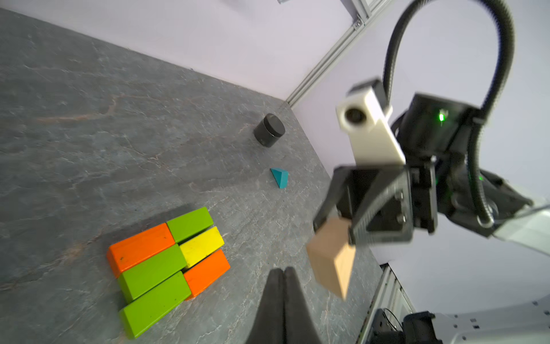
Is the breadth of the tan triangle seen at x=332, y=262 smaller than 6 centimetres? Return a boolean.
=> True
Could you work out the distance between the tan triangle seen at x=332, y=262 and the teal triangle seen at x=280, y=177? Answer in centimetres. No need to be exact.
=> Approximately 37 centimetres.
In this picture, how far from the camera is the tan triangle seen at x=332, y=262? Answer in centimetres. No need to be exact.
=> Approximately 13 centimetres.
